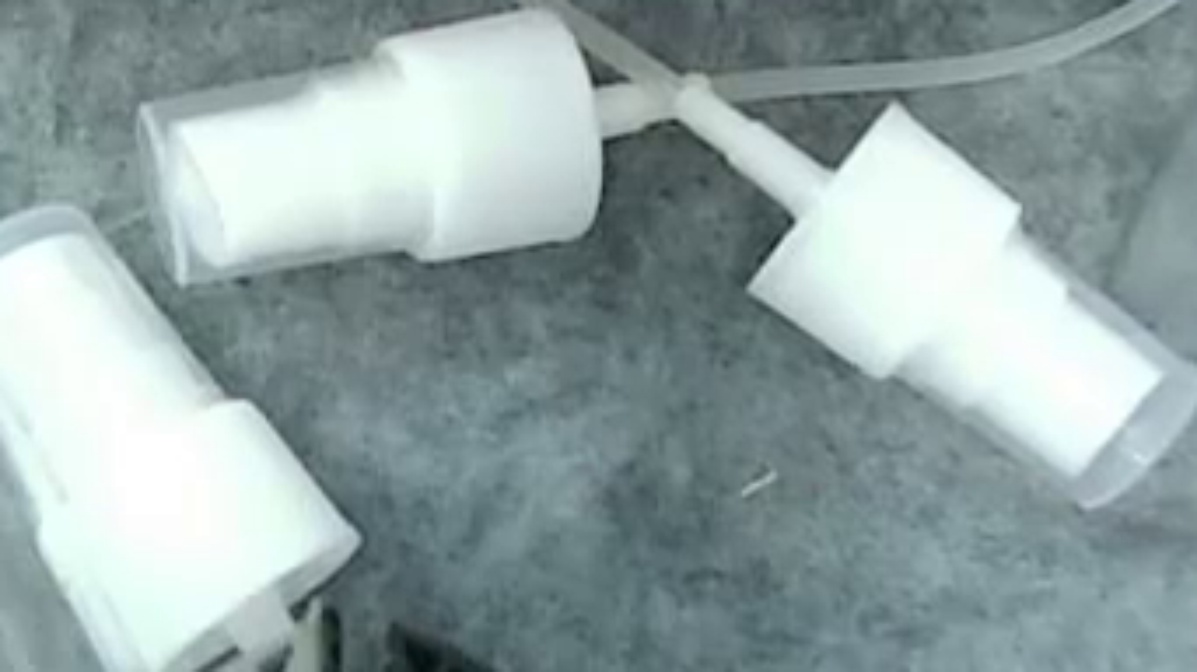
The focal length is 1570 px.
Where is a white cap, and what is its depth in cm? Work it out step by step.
Pixel: (442, 148)
Edges: (150, 191), (595, 117)
Size in pixels = √((595 - 150)² + (191 - 117)²) = 451 px
Real size ≈ 4.3 cm
Distance from the camera = focal length · real size / size in pixels = 1570 · 4.3 / 451 = 15.0 cm
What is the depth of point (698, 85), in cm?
15.6
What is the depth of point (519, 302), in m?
0.151
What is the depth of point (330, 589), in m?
0.150
